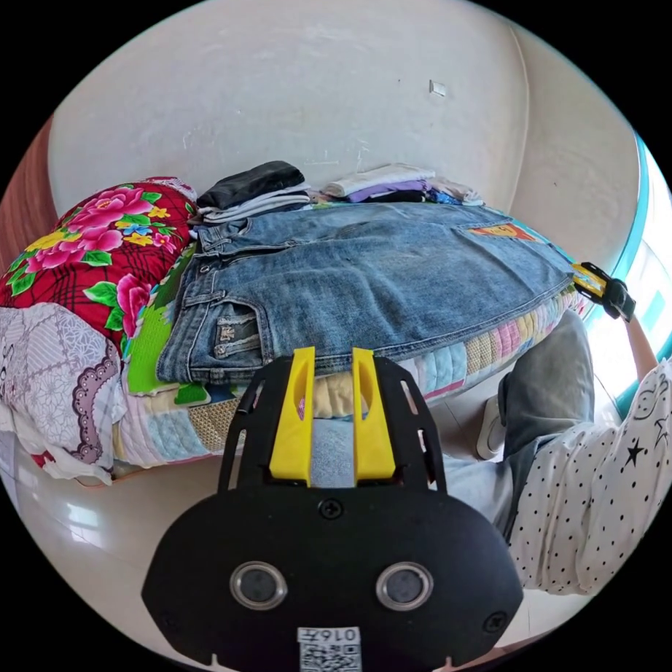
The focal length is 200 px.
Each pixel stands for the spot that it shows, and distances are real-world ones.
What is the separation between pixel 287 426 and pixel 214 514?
4.2 centimetres

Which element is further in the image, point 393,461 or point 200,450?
point 200,450

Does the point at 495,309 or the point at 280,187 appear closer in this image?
the point at 495,309

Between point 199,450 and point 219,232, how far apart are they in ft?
1.895

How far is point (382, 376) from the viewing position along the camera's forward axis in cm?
9.9

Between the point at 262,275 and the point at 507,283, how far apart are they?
537mm

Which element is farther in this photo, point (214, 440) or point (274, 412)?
point (214, 440)

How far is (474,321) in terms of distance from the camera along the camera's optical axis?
1.006 feet

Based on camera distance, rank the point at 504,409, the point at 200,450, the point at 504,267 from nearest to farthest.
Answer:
the point at 200,450 < the point at 504,267 < the point at 504,409

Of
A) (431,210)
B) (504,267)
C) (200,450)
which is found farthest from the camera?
(431,210)

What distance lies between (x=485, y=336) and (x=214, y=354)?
17.98 inches

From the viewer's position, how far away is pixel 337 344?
10.71 inches

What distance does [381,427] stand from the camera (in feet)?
0.242

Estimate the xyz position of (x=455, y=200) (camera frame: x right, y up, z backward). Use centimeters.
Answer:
(64.5, 75.1, -87.5)

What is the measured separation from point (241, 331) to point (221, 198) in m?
0.583

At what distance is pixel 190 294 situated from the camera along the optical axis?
321 millimetres

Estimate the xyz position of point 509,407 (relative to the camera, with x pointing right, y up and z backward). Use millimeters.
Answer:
(582, -230, -512)

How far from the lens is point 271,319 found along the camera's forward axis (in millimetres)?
285

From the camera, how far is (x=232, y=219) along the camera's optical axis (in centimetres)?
61.9

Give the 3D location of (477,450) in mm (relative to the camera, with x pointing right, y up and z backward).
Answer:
(676, -531, -743)

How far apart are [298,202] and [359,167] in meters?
0.683

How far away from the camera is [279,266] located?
0.398 metres

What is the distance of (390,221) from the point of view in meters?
0.463
